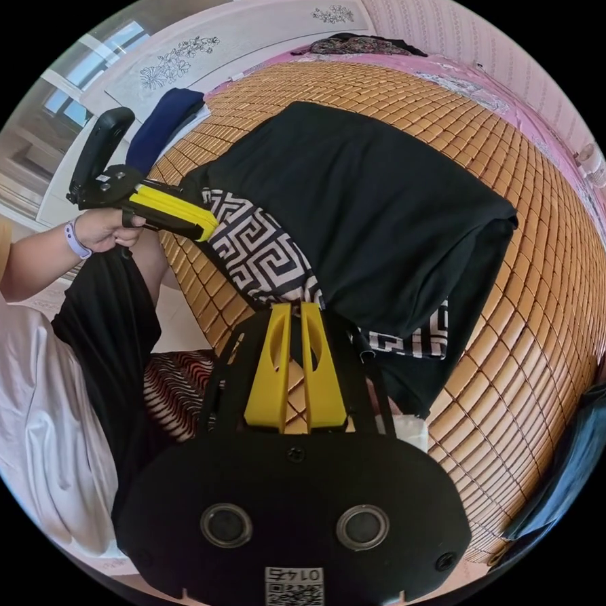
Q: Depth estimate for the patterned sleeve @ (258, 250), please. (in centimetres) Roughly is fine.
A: 19 centimetres.
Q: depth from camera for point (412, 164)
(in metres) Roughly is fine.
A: 0.17 metres.
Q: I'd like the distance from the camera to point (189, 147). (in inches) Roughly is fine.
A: 13 inches.
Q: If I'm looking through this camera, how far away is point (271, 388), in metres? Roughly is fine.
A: 0.07 metres.
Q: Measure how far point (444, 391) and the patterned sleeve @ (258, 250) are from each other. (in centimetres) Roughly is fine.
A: 23 centimetres.
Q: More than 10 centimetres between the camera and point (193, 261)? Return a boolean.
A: True
